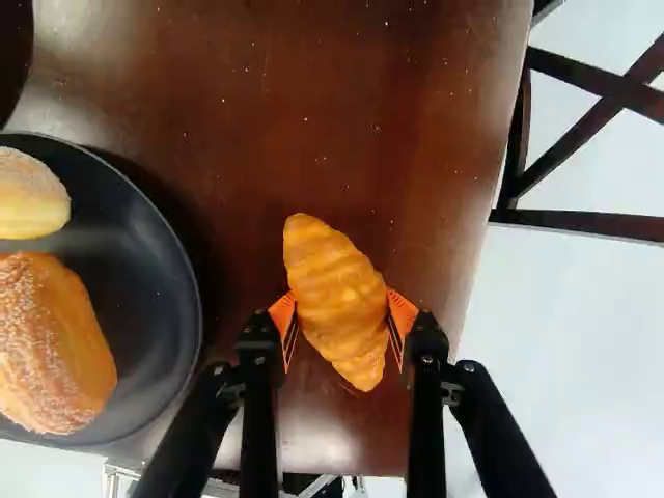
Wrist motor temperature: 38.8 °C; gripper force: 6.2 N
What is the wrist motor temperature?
The wrist motor temperature is 38.8 °C.
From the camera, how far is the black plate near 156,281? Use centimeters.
19.8
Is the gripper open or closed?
Closed around an object
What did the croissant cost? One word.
Unknown
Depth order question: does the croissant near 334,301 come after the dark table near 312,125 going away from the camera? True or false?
False
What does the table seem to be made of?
The table seems to be made of dark, polished wood.
